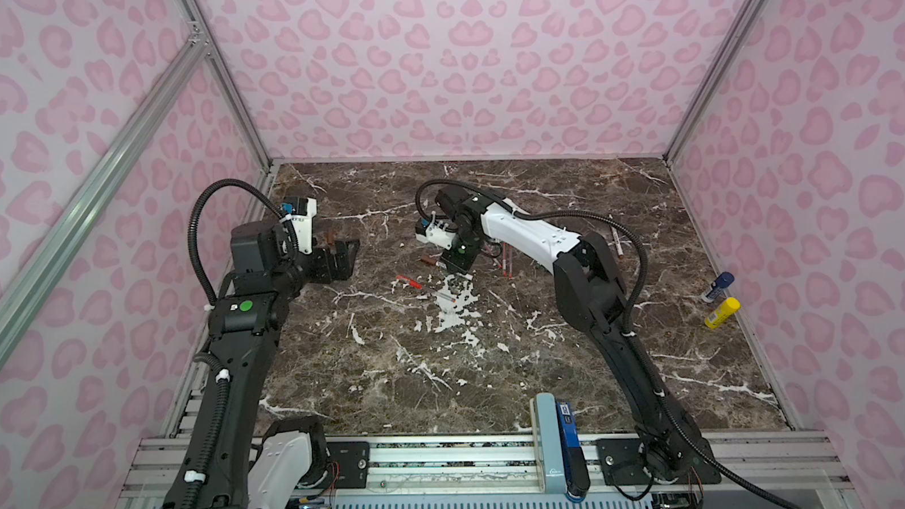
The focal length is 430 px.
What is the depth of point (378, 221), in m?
1.099
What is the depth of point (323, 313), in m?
0.940
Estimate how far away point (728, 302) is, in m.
0.848
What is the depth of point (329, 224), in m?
1.097
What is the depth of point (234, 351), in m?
0.493
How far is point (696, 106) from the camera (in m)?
1.105
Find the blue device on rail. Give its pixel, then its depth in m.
(571, 451), 0.721 m
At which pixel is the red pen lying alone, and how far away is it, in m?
(400, 277), 0.985 m
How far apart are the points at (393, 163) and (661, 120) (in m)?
0.759
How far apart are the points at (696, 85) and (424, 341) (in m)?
0.924
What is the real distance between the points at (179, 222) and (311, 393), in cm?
45.3
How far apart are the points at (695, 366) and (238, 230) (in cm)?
88.6
